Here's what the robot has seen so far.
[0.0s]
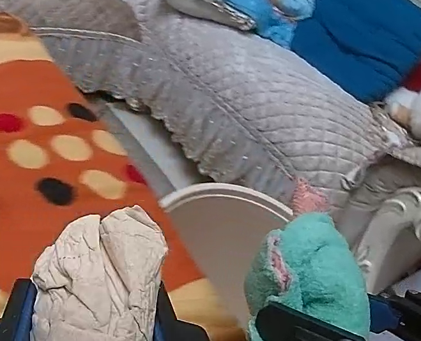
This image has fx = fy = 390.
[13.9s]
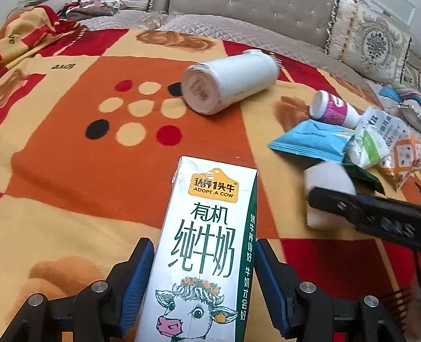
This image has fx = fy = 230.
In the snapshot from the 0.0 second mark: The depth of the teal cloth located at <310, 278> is 0.172m.
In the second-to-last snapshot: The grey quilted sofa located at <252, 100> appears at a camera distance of 0.935m.
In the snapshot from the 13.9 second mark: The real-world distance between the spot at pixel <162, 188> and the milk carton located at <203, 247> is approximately 0.101m.
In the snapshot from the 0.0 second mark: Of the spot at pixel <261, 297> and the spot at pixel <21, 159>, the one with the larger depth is the spot at pixel <21, 159>.
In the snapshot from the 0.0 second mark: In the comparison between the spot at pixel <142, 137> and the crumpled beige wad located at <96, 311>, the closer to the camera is the crumpled beige wad located at <96, 311>.
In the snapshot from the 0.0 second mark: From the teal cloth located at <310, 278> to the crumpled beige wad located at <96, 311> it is 0.113m.
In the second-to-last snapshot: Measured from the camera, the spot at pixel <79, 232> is 0.102m away.
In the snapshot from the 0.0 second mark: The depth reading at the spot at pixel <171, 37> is 1.153m.
